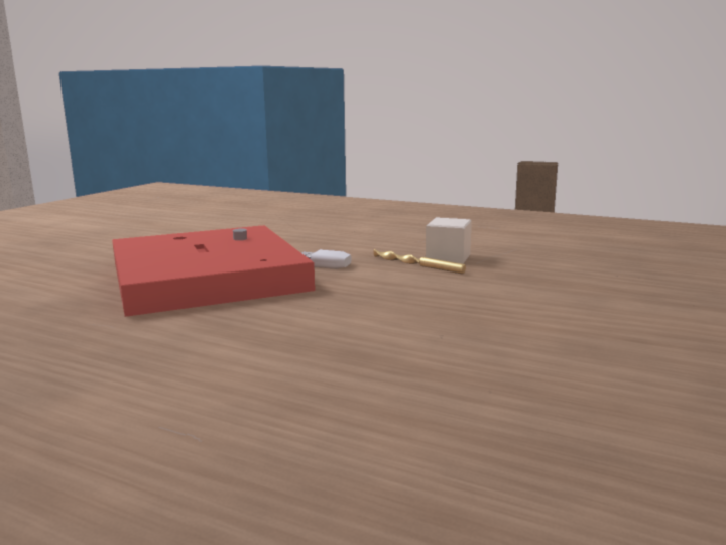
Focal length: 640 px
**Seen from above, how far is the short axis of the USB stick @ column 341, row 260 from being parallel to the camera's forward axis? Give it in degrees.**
21

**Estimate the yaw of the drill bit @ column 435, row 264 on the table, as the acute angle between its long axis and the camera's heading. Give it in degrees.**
52

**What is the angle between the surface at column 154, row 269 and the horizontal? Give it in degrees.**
0

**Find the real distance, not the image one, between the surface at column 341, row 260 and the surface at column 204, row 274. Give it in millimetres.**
102

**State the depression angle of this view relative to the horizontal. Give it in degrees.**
16

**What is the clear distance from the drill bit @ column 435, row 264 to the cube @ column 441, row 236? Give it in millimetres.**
7

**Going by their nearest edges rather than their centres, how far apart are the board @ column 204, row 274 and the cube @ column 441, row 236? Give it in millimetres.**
92

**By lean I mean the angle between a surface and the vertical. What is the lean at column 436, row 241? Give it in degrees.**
0

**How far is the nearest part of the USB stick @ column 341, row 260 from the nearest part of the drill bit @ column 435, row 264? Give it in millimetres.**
23

